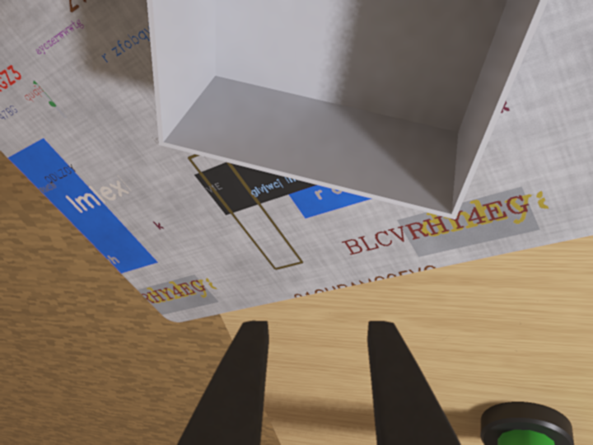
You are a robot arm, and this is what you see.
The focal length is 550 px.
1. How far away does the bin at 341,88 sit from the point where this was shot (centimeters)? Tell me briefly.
Roughly 37.1 centimetres from the viewpoint.
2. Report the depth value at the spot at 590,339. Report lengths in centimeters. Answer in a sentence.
It's about 47.3 centimetres away.
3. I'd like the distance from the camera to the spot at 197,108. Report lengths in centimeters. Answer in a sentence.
It's 35.8 centimetres away.
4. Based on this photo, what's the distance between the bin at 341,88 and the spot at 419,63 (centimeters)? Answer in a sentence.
They're about 5.4 centimetres apart.
